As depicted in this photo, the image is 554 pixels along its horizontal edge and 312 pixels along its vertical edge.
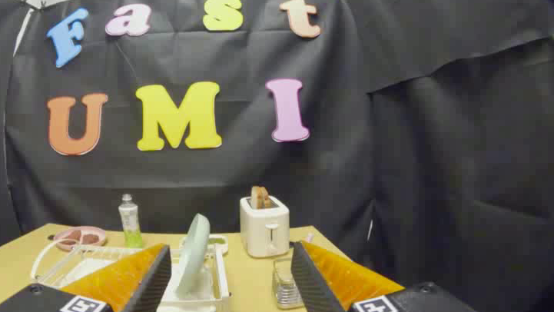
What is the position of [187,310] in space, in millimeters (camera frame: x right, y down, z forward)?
(-162, 362, 378)

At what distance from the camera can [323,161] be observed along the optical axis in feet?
3.565

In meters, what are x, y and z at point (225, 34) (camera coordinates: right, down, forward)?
(-0.206, -0.612, 0.952)

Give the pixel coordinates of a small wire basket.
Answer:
(285, 287)

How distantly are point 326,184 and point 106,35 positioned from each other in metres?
1.288

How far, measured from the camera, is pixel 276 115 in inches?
40.30

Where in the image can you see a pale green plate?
[193,254]

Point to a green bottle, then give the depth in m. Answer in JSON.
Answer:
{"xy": [131, 222], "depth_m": 0.659}

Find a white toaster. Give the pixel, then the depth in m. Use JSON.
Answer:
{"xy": [264, 226], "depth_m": 0.685}

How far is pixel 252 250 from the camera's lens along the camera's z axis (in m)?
0.683

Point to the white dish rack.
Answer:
[197, 298]

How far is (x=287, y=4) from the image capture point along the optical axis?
1011 mm

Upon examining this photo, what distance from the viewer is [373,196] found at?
1.151 m

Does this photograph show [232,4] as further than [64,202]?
Yes

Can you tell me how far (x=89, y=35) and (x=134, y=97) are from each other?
480 millimetres

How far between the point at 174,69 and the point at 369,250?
1.347m

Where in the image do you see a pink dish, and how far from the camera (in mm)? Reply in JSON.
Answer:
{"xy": [79, 238], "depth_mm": 618}

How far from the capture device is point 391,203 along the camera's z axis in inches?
39.22

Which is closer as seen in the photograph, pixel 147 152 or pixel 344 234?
pixel 147 152

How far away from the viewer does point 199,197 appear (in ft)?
3.134

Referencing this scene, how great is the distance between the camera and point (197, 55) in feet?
3.043

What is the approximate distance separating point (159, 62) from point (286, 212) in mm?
840
